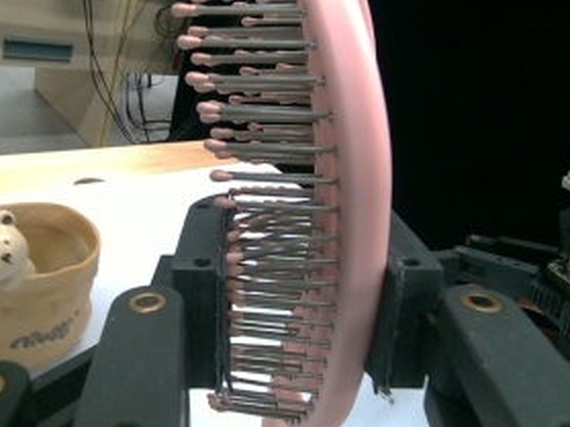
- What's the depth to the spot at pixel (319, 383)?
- Approximately 9.3 cm.
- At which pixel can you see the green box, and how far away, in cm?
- I can't find the green box in this picture.
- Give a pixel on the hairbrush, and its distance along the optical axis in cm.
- (338, 195), 8.1 cm
